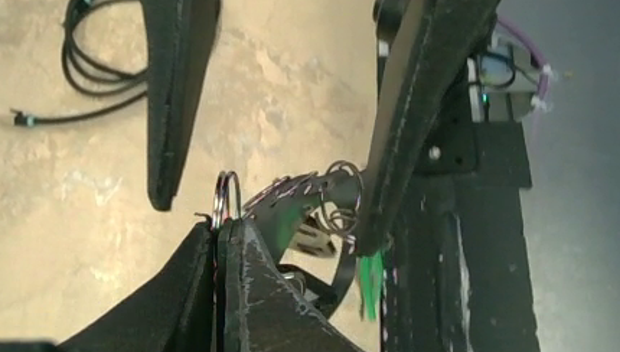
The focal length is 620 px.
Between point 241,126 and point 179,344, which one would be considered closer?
point 179,344

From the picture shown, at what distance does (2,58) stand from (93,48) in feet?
0.339

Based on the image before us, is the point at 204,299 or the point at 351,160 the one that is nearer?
the point at 204,299

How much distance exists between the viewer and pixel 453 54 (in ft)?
0.417

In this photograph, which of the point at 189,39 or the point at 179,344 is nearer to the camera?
the point at 179,344

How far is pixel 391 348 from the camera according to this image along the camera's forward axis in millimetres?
482

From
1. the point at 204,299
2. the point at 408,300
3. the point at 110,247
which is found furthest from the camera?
the point at 110,247

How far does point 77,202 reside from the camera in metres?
0.554

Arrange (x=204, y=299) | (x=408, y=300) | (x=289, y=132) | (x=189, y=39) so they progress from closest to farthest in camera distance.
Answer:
(x=204, y=299) < (x=189, y=39) < (x=408, y=300) < (x=289, y=132)

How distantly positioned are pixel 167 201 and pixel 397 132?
0.055m

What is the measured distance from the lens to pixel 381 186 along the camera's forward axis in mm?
139

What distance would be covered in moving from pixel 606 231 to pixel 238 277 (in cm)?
46.8

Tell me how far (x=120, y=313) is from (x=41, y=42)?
2.090 ft

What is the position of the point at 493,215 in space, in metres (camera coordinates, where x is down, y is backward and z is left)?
(0.031, -0.519, -0.147)

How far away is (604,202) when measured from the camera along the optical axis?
51.9 centimetres

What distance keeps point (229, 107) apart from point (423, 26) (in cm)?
47.7

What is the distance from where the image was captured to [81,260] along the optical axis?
20.82 inches

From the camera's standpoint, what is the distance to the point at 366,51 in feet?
2.005

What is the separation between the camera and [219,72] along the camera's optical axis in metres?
0.611

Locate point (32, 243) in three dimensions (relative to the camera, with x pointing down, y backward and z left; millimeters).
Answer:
(60, -539, 248)

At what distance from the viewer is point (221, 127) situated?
1.905ft

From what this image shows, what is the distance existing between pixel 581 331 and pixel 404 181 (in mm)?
395

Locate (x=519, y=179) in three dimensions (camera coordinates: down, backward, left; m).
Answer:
(0.002, -0.531, -0.173)
